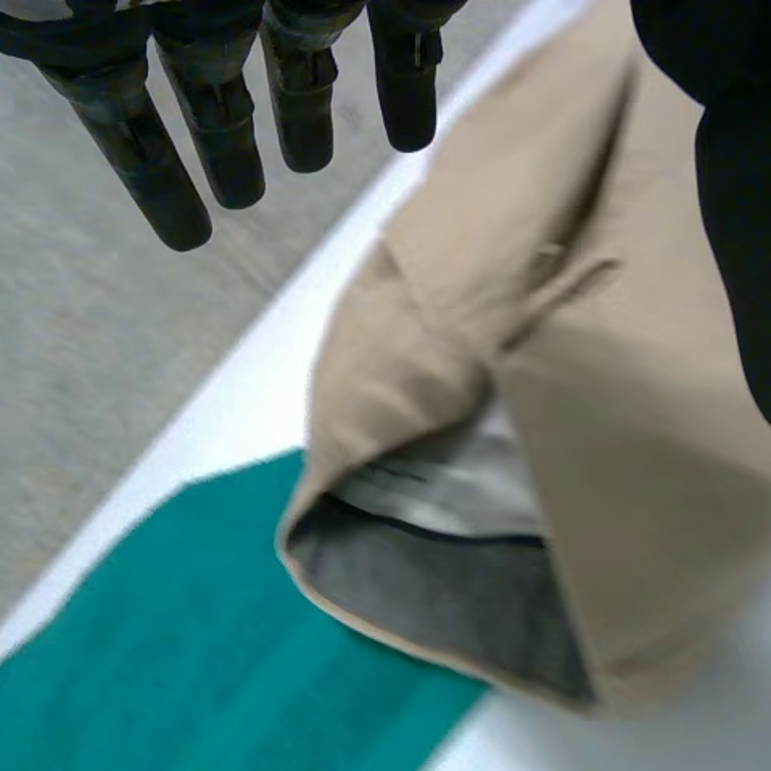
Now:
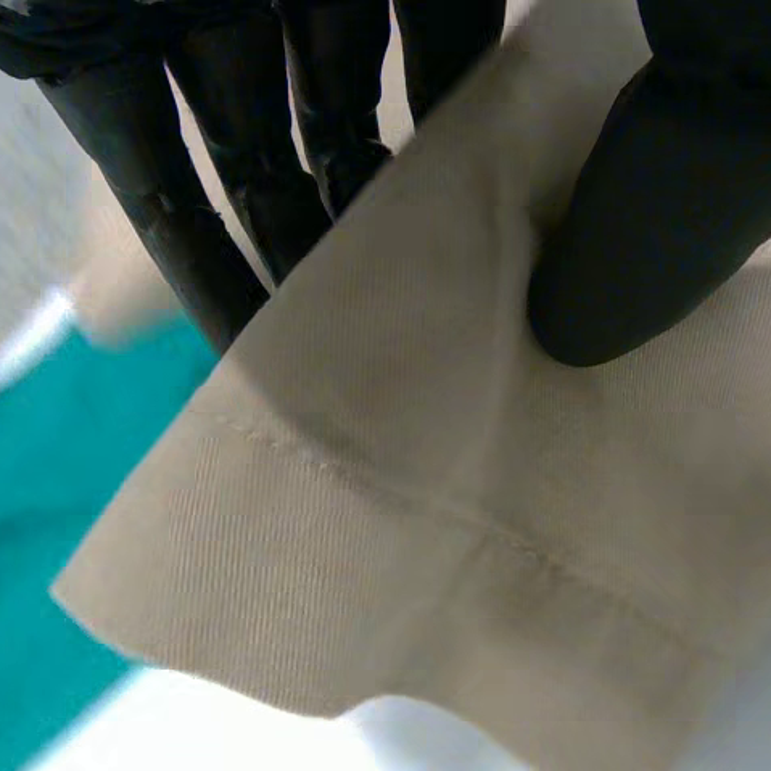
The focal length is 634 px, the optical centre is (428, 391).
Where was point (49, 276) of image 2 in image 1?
[56, 526]
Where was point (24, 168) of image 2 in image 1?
[41, 426]
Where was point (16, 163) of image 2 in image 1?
[33, 422]
